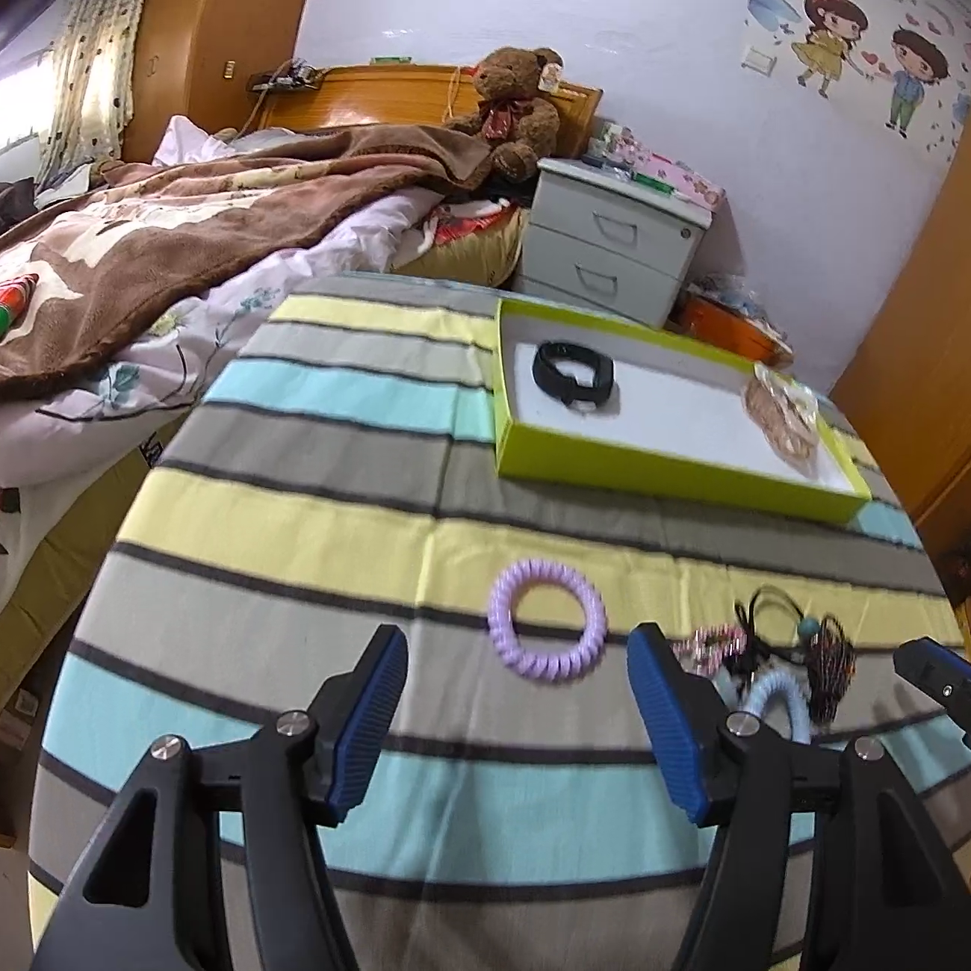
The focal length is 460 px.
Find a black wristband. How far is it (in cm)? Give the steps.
Position in the image: (553, 382)
Edge pixels: (533, 364), (612, 386)
Size in pixels = sqrt((612 - 533)^2 + (386 - 364)^2) = 82 px
Physical size: about 5.2 cm
Depth = focal length * physical size / size in pixels = 460 * 5.2 / 82 = 29.2 cm
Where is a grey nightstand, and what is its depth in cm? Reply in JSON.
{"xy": [606, 244], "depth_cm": 89.3}
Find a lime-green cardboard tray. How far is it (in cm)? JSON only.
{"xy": [528, 450], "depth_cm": 21.7}
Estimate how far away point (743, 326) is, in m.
1.090
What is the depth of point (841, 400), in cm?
113.5
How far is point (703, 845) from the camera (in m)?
0.132
